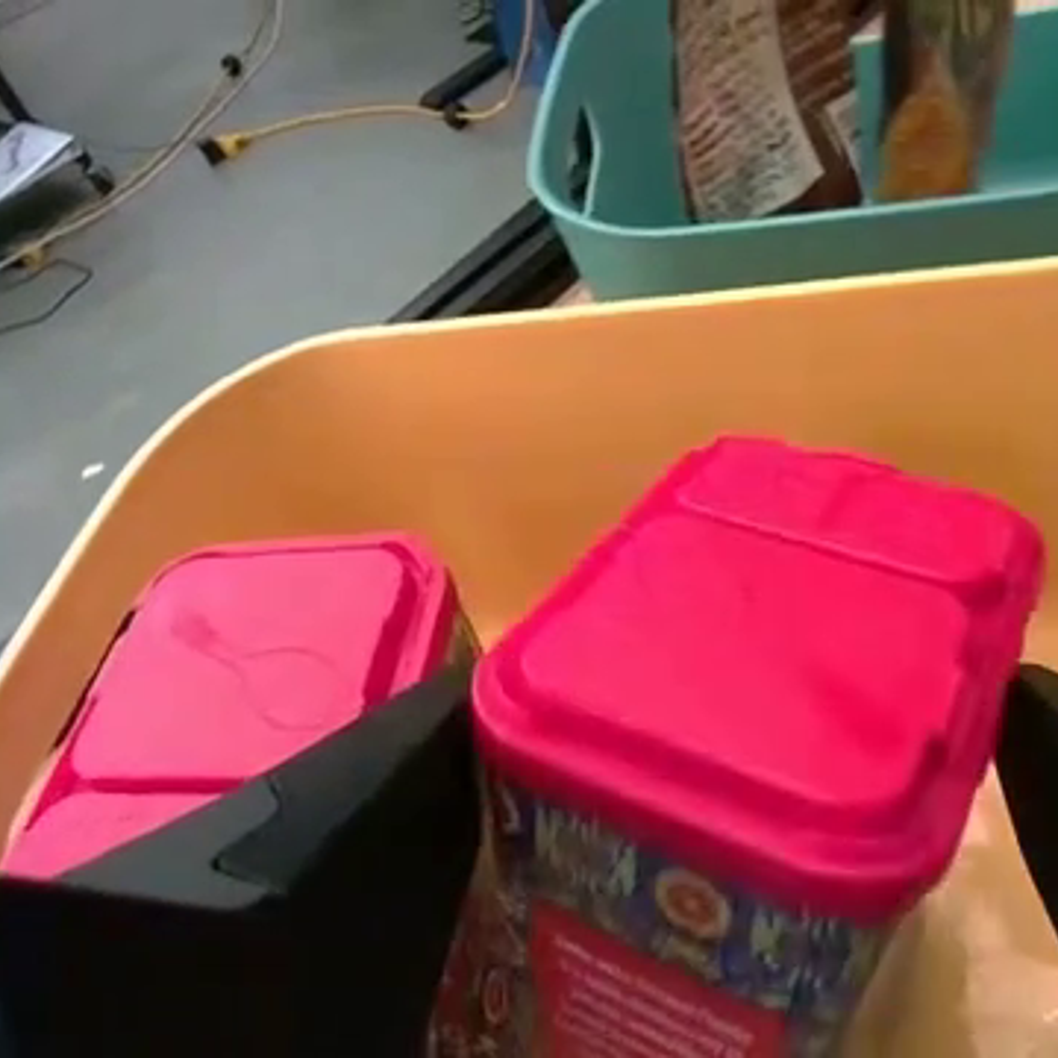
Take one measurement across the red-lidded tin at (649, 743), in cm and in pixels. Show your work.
Actual size ≈ 4.5 cm
Opposite edges: (476, 695), (960, 832)
Size in pixels = √((960 - 476)² + (832 - 695)²) = 503 px
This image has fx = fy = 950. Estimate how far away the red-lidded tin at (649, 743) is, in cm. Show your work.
Depth = focal length · actual size / size in pixels = 950 · 4.5 / 503 = 8.5 cm
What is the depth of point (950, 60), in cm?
19.5
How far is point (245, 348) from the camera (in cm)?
201.5
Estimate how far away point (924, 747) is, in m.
0.082
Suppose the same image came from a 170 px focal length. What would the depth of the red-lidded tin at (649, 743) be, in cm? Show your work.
Depth = focal length · actual size / size in pixels = 170 · 4.5 / 503 = 1.5 cm
